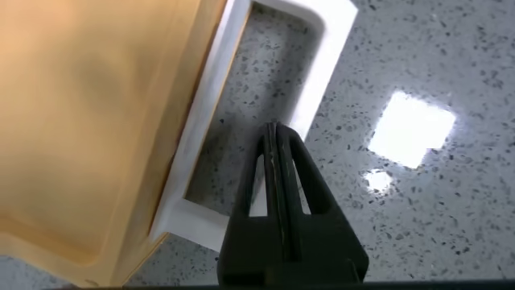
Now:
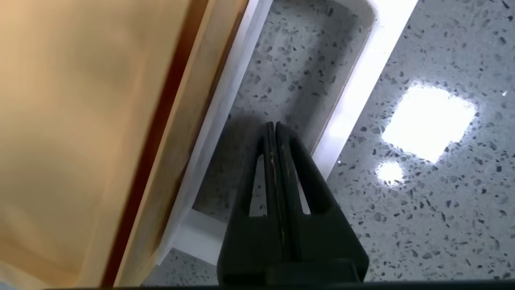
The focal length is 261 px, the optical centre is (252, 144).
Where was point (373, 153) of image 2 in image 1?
[348, 148]
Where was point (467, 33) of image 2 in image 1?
[416, 46]
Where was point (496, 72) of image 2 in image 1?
[441, 77]
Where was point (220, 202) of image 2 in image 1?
[216, 198]
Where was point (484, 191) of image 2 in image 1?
[442, 177]
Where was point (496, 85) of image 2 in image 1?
[442, 88]
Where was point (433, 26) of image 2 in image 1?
[389, 41]
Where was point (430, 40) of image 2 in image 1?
[388, 53]
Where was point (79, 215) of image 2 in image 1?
[100, 200]
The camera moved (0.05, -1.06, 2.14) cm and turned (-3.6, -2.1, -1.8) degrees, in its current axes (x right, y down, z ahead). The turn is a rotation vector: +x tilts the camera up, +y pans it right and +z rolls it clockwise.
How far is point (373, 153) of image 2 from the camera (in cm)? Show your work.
Match in image 1: (348, 148)
Lens distortion: small
With the camera's turn undone = (348, 148) rotated by (3.6, 2.1, 1.8) degrees = (359, 135)
Shift in y = 135 - 153 = -18 px
Pixels from centre = 135 - 144 = -9 px
Depth = (focal length * move down - pixels from centre * move ahead) / shift = (261 * (-1.06) - (-9) * 2.14) / (-18) = (-276.66 - (-19.26)) / (-18) = -257.4 / (-18) = 14.3 cm
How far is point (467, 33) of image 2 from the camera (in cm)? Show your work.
Match in image 1: (416, 46)
Lens distortion: small
With the camera's turn undone = (416, 46) rotated by (3.6, 2.1, 1.8) degrees = (438, 30)
Shift in x = 438 - 467 = -29 px
Pixels from centre = 438 - 252 = 186 px
Depth = (focal length * move right - pixels from centre * move ahead) / shift = (261 * 0.05 - 186 * 2.14) / (-29) = (13.05 - 398.04) / (-29) = -384.99 / (-29) = 13.3 cm
